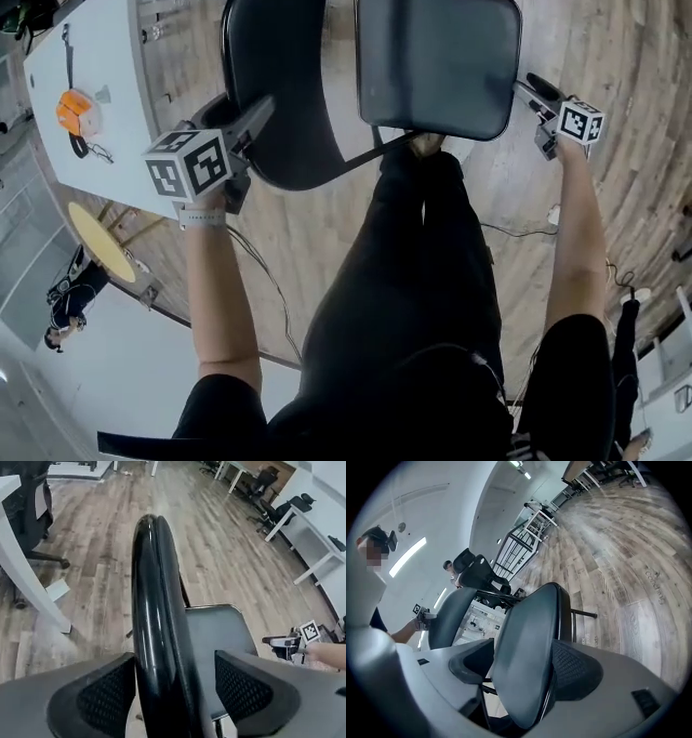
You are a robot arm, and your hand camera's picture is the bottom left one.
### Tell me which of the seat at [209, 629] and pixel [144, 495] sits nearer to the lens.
The seat at [209, 629] is nearer the lens.

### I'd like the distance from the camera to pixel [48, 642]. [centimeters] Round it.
It's about 67 cm away.

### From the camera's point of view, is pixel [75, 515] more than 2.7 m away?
No

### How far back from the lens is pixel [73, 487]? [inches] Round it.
54 in.

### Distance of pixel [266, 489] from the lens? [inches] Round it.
About 108 in from the camera.

